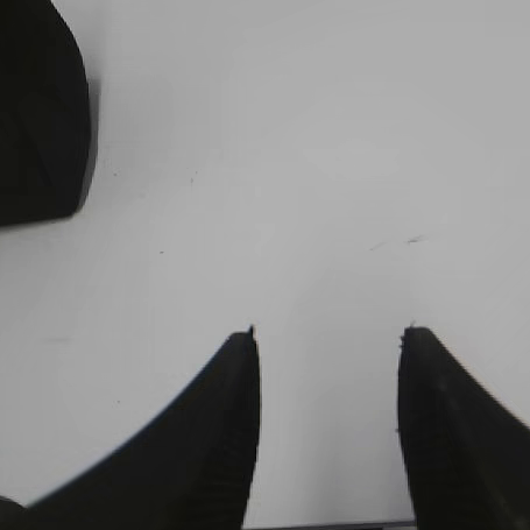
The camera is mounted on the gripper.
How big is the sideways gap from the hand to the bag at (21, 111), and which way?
Left: 0.183 meters
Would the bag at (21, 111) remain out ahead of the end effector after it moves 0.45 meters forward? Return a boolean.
False
